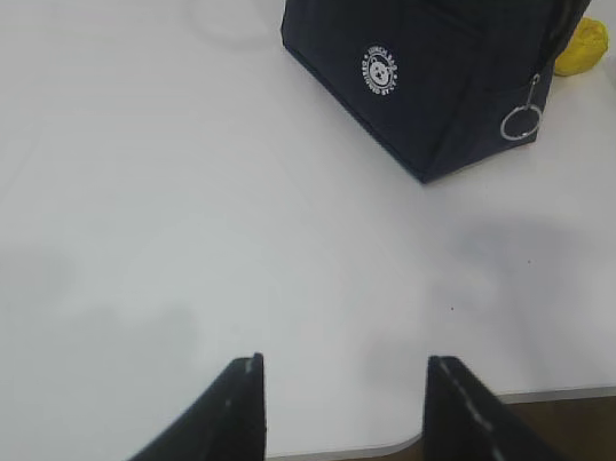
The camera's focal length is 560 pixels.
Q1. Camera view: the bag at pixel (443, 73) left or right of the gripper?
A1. From what I can see, right.

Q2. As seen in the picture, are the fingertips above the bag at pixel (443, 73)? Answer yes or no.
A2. No.

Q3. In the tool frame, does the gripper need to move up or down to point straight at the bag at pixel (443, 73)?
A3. The gripper should go up.

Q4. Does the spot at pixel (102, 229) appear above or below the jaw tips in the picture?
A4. In the picture, the spot at pixel (102, 229) is above the jaw tips.

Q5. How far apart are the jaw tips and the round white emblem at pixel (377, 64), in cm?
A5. About 31.7 centimeters.

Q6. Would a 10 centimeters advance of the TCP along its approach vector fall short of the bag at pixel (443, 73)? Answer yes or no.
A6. Yes.

